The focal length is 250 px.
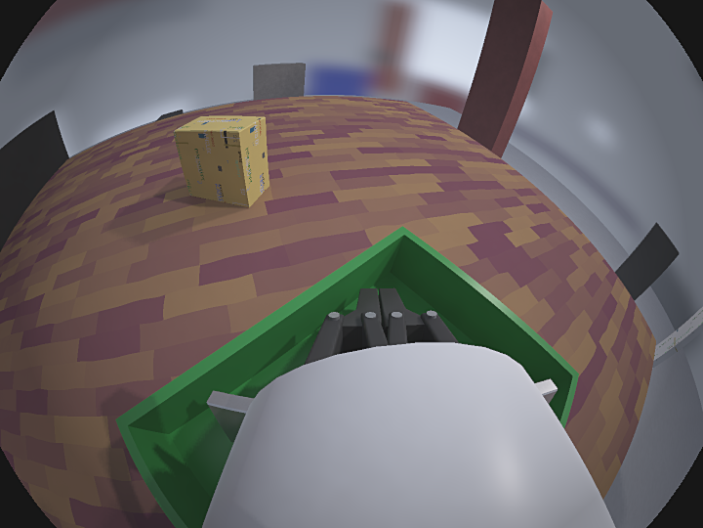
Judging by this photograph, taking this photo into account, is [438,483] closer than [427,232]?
Yes

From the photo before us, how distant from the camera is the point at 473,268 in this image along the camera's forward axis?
188 millimetres

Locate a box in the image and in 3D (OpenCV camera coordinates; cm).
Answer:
[225,157], at (-10.0, -8.4, 16.5)

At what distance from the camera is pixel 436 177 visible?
28.4 cm

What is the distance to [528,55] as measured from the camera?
71.2 centimetres

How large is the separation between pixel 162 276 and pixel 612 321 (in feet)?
1.487

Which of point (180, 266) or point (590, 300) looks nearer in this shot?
point (180, 266)

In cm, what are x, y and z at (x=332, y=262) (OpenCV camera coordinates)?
(-1.3, -0.1, 17.3)

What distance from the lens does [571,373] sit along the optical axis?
9.1 cm

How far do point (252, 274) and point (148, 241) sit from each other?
0.366 ft

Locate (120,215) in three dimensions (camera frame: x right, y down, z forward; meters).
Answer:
(-0.246, -0.052, 0.177)

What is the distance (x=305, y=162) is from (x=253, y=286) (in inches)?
6.82

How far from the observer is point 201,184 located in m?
0.191

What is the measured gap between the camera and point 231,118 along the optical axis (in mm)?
168

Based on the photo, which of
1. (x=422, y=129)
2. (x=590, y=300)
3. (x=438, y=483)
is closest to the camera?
(x=438, y=483)

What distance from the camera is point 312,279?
0.161 metres

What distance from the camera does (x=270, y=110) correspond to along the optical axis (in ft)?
1.331

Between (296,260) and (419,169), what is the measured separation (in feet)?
0.690
